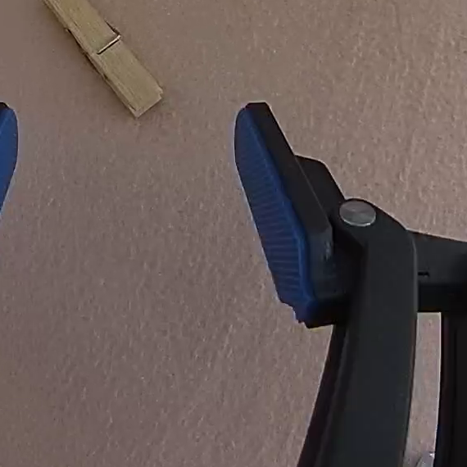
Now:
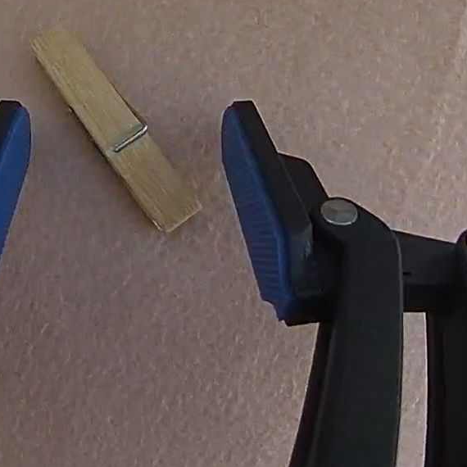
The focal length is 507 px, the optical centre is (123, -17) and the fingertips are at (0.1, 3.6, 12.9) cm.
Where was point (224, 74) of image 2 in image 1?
[179, 4]
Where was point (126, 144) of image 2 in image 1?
[106, 47]
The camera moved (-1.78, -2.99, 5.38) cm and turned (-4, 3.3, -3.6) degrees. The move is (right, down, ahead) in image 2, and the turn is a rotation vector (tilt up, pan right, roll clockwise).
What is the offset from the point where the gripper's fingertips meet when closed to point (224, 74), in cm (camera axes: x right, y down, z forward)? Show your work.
In image 1: (179, 4)
Lens distortion: small
Without the rotation = (179, 4) rotated by (4, -3.3, 3.6) degrees = (149, -29)
Shift in y = -29 - 74 = -103 px
Pixels from centre = -29 - (-17) = -12 px
Depth = (focal length × move down - pixels from centre × move ahead) / shift = (507 × (-2.99) - (-12) × 5.38) / (-103) = (-1515.93 - (-64.56)) / (-103) = -1451.37 / (-103) = 14.1 cm
Right of the camera = (x - centre x) × depth / focal length = (224 - 123) × 14.1 / 507 = 2.8 cm
Down from the camera = (y - centre y) × depth / focal length = (74 - (-17)) × 14.1 / 507 = 2.5 cm
Offset = (right, down, depth) - fingertips = (2.8, 2.5, 14.1) - (0.1, 3.6, 12.9) = (2.7, -1.1, 1.2) cm
Would the fingertips close on that exact spot? maybe
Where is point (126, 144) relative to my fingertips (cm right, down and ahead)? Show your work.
In image 1: (106, 47)
Lens distortion: small
Without the rotation = (106, 47) rotated by (4, -3.3, 3.6) degrees = (74, 9)
Shift in y = 9 - 144 = -135 px
Pixels from centre = 9 - (-17) = 26 px
Depth = (focal length × move down - pixels from centre × move ahead) / shift = (507 × (-2.99) - 26 × 5.38) / (-135) = (-1515.93 - 139.88) / (-135) = -1655.81 / (-135) = 12.3 cm
Right of the camera = (x - centre x) × depth / focal length = (126 - 123) × 12.3 / 507 = 0.1 cm
Down from the camera = (y - centre y) × depth / focal length = (144 - (-17)) × 12.3 / 507 = 3.9 cm
Offset = (right, down, depth) - fingertips = (0.1, 3.9, 12.3) - (0.1, 3.6, 12.9) = (0.0, 0.3, -0.6) cm
Would the fingertips close on that exact spot? yes
